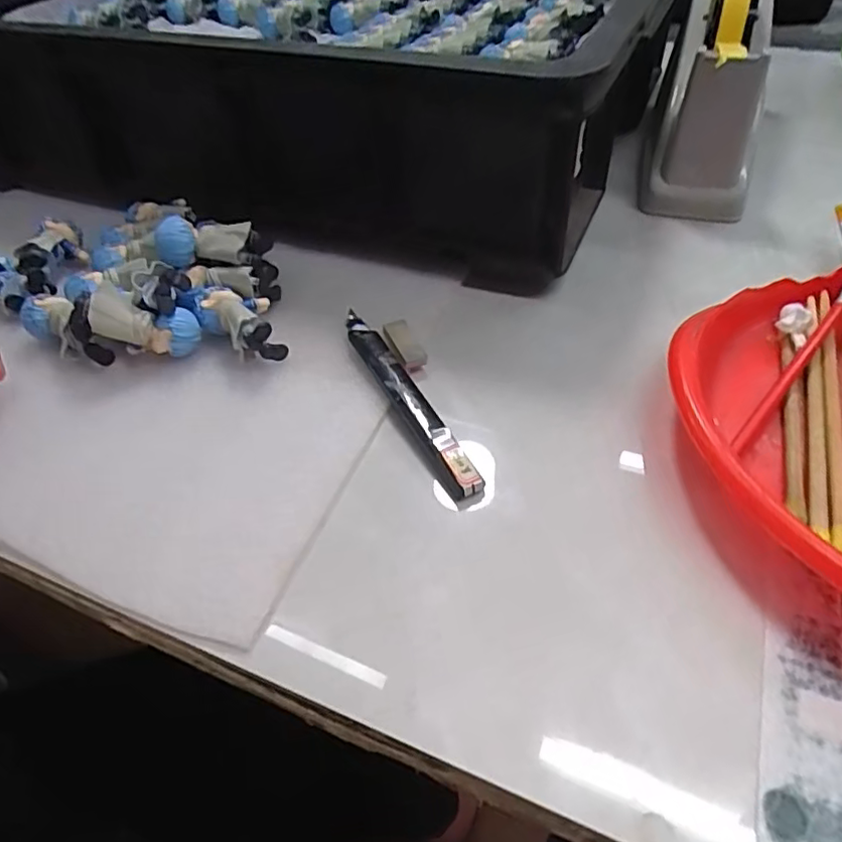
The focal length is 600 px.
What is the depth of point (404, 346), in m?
0.33
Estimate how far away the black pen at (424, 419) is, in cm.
30.7
